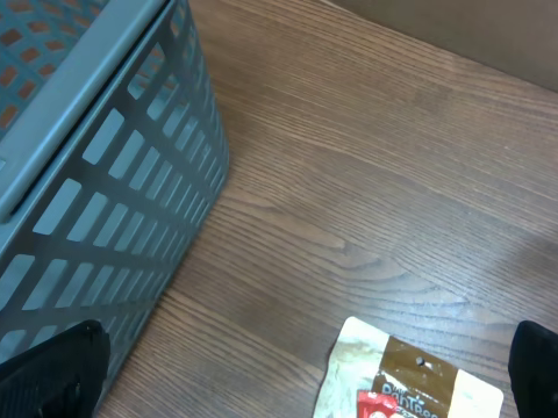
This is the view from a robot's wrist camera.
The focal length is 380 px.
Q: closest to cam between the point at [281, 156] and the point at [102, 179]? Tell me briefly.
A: Closer: the point at [102, 179]
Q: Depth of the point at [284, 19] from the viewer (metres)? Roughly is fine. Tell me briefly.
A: It's about 0.47 metres away.
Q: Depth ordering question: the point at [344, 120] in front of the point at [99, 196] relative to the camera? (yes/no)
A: no
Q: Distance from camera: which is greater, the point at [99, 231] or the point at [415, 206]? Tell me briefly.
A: The point at [415, 206] is farther.
